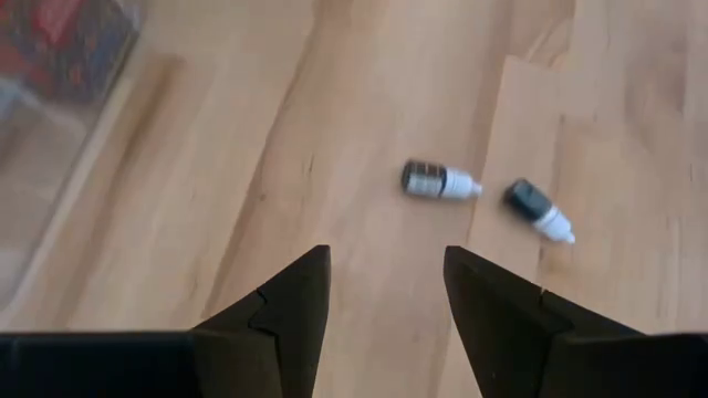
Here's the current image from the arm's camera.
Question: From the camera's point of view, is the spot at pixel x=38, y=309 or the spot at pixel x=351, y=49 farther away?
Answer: The spot at pixel x=351, y=49

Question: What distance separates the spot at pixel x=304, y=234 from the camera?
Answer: 21.8 centimeters

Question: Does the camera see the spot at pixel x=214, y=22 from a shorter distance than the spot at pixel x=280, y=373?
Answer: Nope

